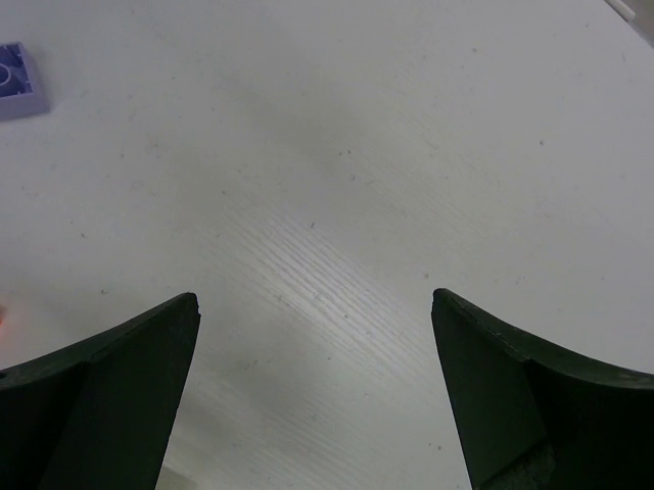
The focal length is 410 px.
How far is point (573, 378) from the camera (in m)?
0.07
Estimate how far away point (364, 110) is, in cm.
28.9
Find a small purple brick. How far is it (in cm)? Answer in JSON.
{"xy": [24, 97], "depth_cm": 21.7}
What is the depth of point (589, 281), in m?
0.31
